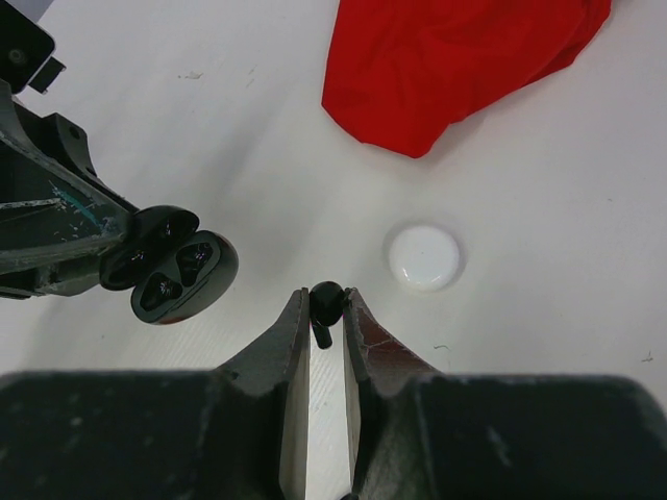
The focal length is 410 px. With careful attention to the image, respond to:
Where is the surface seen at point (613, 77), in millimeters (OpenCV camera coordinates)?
(213, -133, 307)

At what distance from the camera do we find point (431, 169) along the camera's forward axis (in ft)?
1.053

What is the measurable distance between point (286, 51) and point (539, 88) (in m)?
0.230

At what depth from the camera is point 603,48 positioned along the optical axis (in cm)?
31.5

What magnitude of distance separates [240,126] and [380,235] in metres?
0.174

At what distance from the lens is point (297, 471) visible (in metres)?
0.071

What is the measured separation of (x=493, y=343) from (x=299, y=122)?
0.795 ft

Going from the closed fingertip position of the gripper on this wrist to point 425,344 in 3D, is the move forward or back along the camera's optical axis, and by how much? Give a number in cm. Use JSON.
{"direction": "forward", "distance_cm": 13.5}

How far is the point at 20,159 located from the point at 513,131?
312 mm

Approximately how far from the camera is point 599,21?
0.994ft

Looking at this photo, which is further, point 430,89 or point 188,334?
point 188,334

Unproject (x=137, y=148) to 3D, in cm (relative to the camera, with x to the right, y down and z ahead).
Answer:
(-19.6, -10.3, 40.2)

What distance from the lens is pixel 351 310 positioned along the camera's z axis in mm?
118

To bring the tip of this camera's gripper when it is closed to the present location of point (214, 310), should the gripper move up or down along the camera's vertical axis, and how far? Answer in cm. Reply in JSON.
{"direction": "down", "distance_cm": 3.2}

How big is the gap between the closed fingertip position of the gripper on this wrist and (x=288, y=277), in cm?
17.8

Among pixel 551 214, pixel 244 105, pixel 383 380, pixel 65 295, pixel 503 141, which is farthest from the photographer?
pixel 244 105

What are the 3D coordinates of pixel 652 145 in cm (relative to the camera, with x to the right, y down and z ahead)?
(22.8, -7.6, 28.7)

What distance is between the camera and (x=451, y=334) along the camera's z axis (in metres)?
0.282

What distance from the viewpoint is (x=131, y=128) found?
412 mm

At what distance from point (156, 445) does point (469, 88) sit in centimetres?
30.9

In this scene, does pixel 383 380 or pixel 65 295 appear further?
pixel 65 295

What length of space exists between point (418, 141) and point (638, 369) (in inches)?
8.14

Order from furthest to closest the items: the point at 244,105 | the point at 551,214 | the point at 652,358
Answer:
the point at 244,105 → the point at 551,214 → the point at 652,358

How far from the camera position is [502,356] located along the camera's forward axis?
0.888 ft

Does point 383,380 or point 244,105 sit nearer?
point 383,380

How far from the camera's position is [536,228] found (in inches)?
11.38

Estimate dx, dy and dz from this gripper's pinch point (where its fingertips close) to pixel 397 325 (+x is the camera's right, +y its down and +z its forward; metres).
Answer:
(0.048, 0.036, 0.143)
